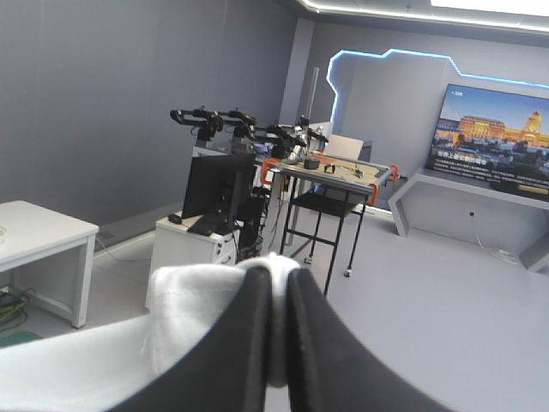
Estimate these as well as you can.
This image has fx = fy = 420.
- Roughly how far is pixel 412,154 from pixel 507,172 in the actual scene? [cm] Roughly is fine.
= 108
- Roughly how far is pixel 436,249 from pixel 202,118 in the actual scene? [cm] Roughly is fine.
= 306
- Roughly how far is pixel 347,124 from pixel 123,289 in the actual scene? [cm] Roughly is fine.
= 379
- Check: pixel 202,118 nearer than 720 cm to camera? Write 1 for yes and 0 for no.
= 1
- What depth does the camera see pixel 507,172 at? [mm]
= 4940
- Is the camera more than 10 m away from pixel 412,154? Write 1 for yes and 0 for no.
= 0
